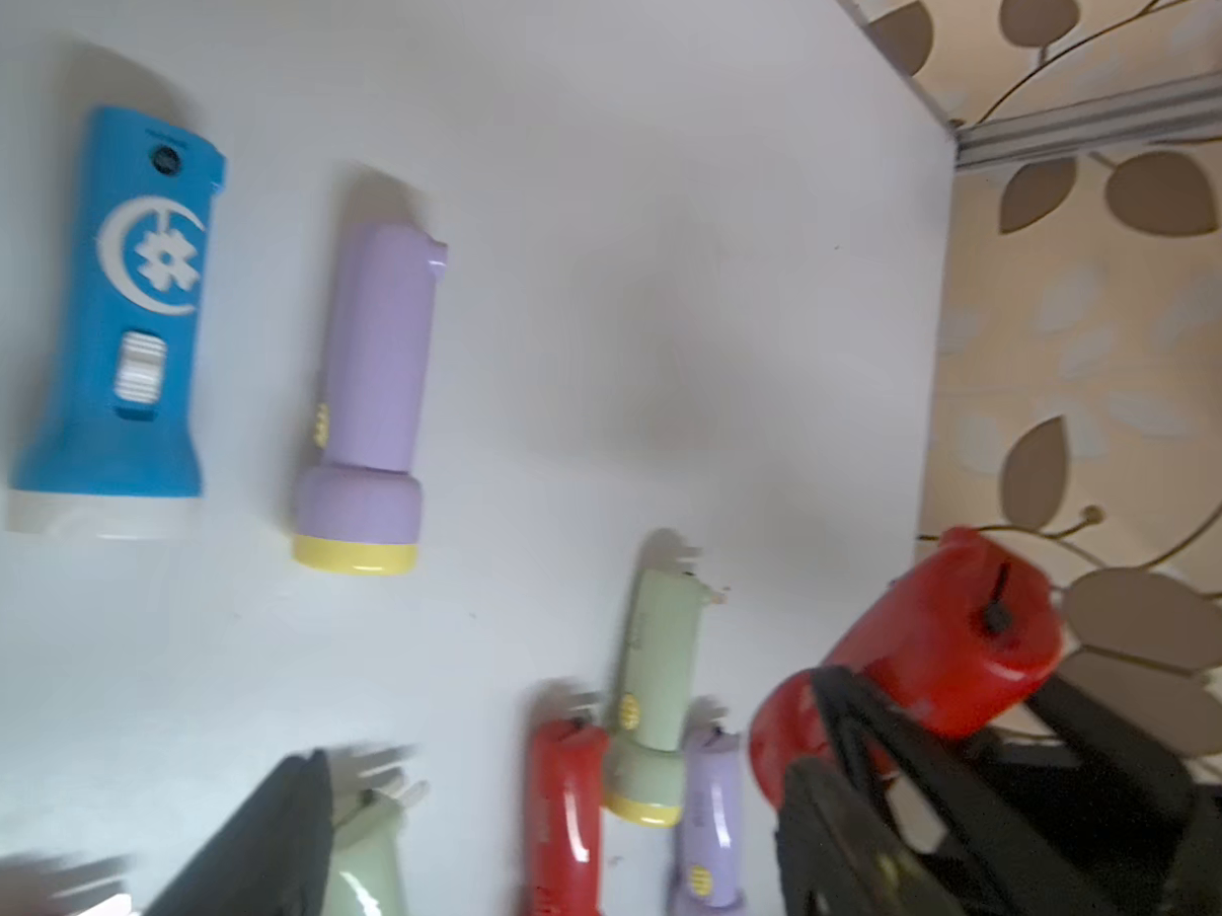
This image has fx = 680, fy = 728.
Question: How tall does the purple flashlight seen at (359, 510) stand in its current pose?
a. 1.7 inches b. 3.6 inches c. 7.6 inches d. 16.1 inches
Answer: a. 1.7 inches

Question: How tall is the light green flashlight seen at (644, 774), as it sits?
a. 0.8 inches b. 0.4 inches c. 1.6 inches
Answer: c. 1.6 inches

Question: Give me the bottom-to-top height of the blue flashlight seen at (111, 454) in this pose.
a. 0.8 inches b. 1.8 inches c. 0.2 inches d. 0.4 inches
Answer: b. 1.8 inches

